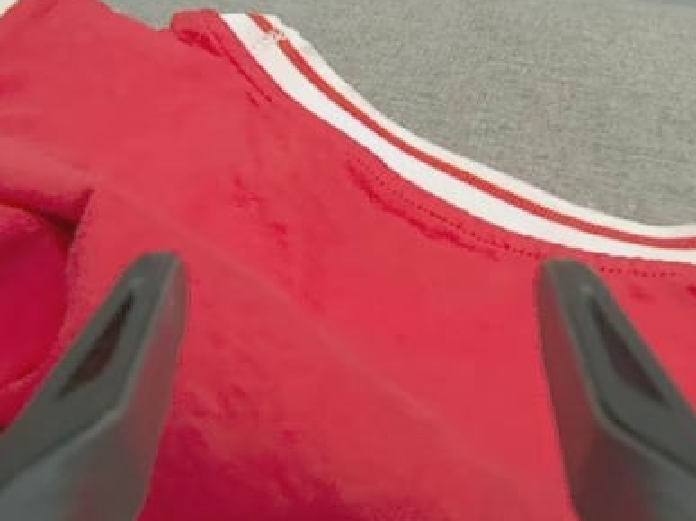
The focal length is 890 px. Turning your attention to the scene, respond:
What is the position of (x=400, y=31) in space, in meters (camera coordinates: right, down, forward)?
(0.016, -0.073, 0.276)

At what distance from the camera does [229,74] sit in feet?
0.754

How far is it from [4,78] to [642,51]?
0.191 metres

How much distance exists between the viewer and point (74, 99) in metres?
0.217

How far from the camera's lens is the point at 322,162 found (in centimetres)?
20.9

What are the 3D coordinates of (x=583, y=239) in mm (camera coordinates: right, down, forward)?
(53, -5, 199)

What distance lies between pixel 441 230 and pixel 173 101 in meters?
0.075

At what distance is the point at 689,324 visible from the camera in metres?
0.183

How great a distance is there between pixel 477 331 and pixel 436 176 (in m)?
0.045

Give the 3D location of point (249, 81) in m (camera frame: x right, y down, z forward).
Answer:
(-0.026, -0.047, 0.229)

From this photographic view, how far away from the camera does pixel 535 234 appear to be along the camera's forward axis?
0.199 m

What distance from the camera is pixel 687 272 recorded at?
0.632ft

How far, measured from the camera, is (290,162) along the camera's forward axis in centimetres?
20.8

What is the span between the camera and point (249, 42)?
0.236m

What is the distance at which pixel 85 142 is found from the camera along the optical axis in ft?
0.672
